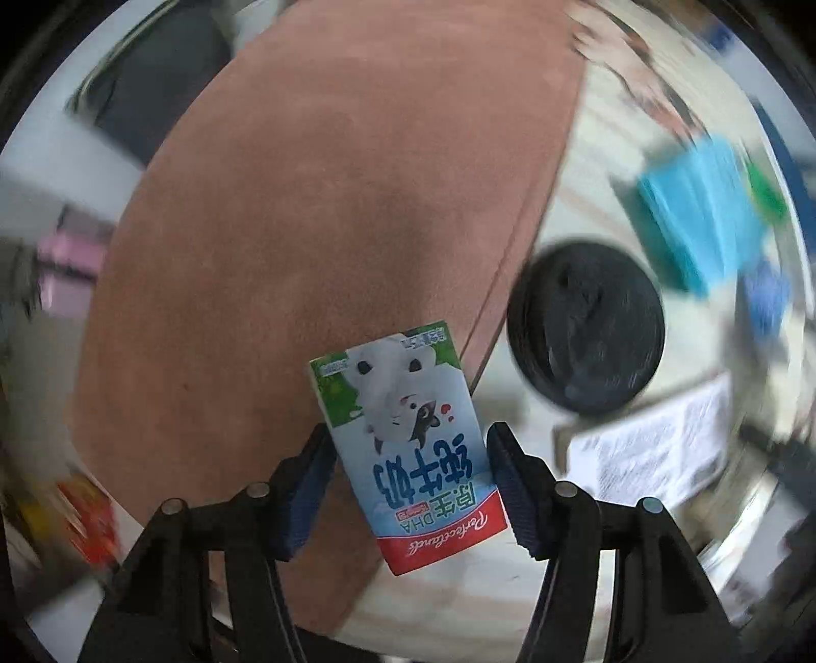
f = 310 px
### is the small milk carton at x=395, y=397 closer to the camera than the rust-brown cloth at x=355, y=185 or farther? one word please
closer

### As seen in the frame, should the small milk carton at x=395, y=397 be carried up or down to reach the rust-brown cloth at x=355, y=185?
up

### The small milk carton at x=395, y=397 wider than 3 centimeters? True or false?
True

